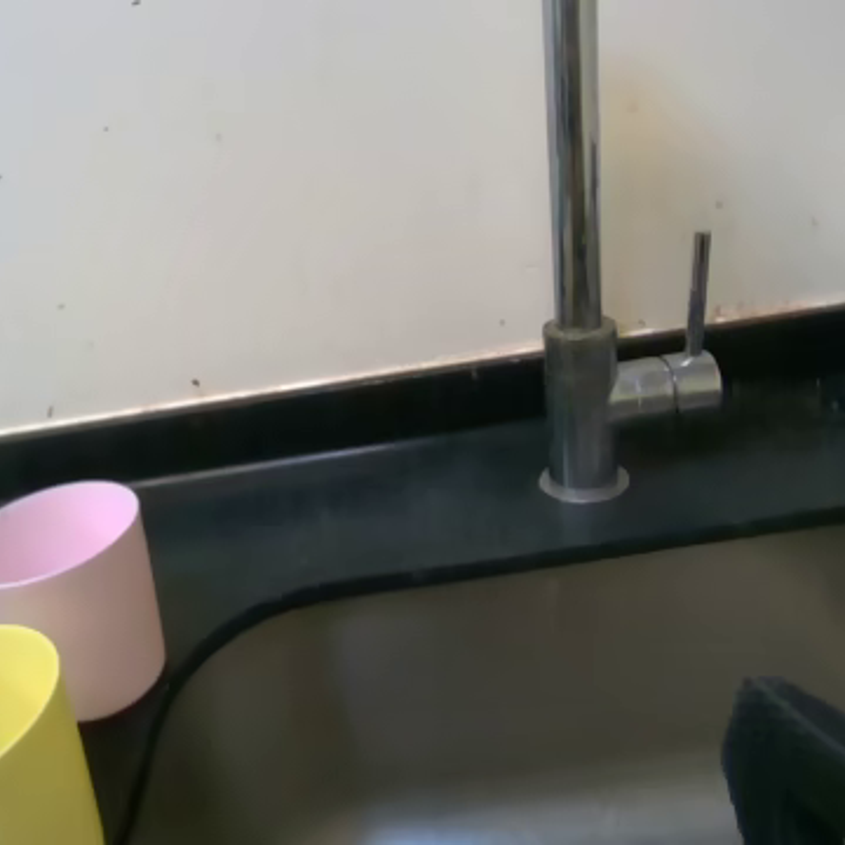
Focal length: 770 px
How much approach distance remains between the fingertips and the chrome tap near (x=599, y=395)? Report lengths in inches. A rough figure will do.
11 in forward.
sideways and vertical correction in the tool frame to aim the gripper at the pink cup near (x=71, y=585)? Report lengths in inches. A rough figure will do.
To line the gripper up with the pink cup near (x=71, y=585) in its own frame, it should move 4 in left and 5 in down.
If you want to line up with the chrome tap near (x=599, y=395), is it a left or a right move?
Easy: right.
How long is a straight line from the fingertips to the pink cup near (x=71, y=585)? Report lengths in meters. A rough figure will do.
0.23 m away.
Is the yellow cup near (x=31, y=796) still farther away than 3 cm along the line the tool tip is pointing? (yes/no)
yes
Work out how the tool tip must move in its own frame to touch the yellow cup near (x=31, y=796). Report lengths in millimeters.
You'd move 91 mm left, 114 mm down and 67 mm forward.
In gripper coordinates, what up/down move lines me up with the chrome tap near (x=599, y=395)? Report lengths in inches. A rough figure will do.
Move the gripper 4 in down.
